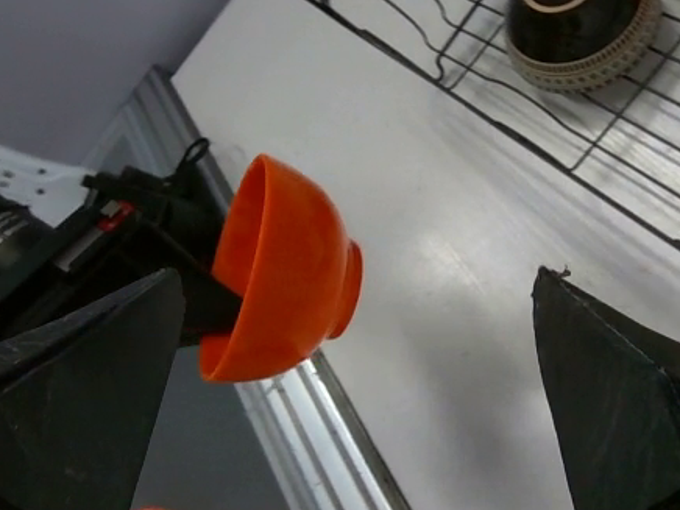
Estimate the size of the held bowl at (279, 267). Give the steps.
Actual size ≈ 9.5 cm
Edge pixels: (270, 377), (302, 175)
Apparent size = √((302 - 270)² + (377 - 175)²) = 205 px
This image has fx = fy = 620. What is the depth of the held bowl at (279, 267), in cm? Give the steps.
Depth = focal length · actual size / apparent size = 620 · 9.5 / 205 = 28.7 cm
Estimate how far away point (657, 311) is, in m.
0.404
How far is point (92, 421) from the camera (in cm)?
10.3
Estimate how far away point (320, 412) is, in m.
0.539
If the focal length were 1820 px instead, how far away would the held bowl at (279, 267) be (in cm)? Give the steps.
Depth = focal length · actual size / apparent size = 1820 · 9.5 / 205 = 84.3 cm
